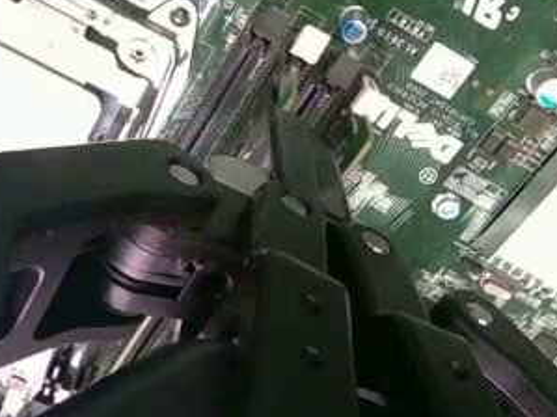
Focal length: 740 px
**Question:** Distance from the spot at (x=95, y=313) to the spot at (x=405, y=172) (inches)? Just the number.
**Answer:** 4.9

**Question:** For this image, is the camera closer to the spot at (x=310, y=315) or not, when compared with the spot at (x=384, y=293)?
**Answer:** yes

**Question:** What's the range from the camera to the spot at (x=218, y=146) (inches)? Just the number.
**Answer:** 8.1

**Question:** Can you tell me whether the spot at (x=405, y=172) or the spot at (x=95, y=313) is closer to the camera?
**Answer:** spot at (x=95, y=313)

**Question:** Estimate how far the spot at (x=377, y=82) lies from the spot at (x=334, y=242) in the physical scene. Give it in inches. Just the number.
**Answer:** 2.9

